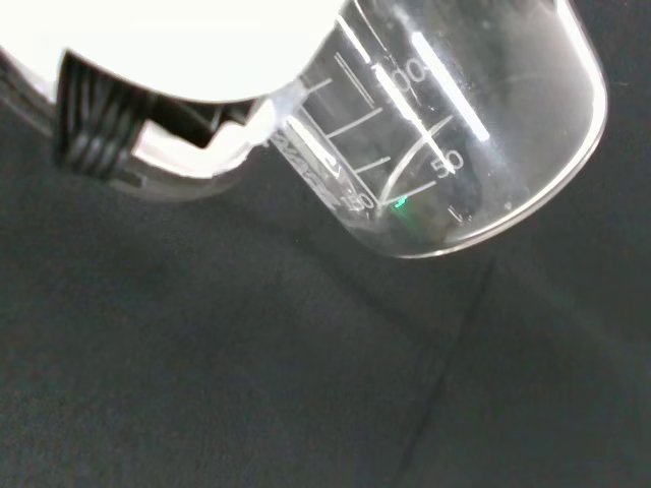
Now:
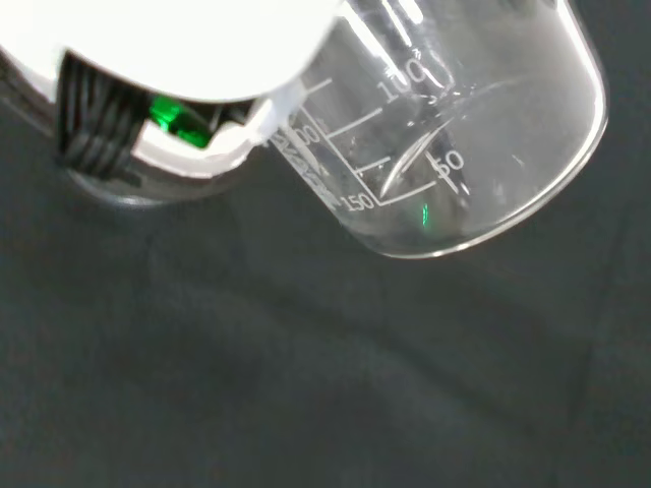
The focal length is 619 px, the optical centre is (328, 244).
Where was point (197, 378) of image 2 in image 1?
[96, 266]
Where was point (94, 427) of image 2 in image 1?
out of view
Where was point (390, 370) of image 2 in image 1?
[303, 270]
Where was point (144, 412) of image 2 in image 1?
[34, 298]
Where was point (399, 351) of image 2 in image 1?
[314, 251]
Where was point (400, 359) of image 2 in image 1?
[314, 260]
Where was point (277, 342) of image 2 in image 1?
[187, 233]
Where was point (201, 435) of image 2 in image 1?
[98, 326]
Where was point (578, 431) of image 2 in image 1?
[469, 337]
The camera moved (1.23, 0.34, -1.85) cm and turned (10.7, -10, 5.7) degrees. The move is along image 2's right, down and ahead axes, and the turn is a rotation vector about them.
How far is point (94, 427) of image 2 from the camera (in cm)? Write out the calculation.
Match in image 1: out of view, so can't triangulate
Depth ≈ 24.3 cm
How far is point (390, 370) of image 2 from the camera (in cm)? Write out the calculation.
Match in image 1: (303, 270)
Lens distortion: small
Without the rotation = (303, 270) rotated by (-10.7, 10, -5.7) degrees = (421, 386)
Disparity in x = 421 − 390 = 31 px
Pixels from centre = 421 − 328 = 93 px
Depth = (focal length × move right − pixels from centre × move ahead) ÷ disparity = (619 × 1.23 − 93 × (-1.85)) ÷ 31 = (761.37 − (-172.05)) ÷ 31 = 933.42 ÷ 31 = 30.1 cm
